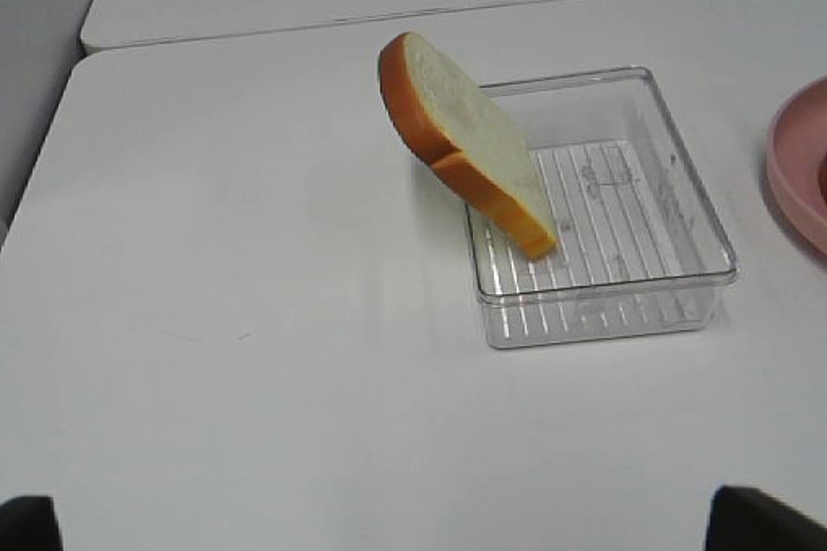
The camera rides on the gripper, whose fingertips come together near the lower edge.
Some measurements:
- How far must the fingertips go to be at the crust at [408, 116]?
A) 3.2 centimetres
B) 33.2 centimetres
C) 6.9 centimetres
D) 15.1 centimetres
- B
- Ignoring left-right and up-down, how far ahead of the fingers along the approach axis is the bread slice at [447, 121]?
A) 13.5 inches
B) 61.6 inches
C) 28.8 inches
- A
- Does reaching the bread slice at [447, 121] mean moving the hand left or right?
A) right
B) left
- A
